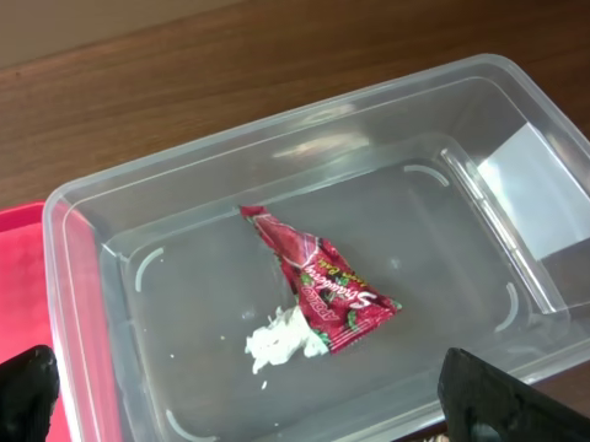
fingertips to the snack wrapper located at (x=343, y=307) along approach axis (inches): 5.4
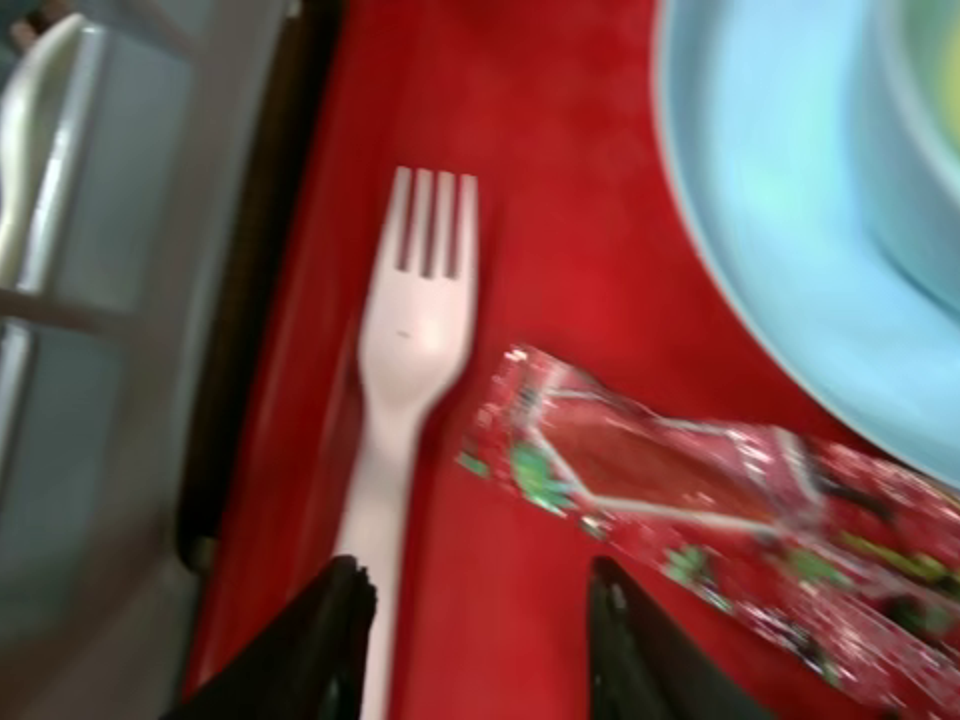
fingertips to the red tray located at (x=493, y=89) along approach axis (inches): 4.3
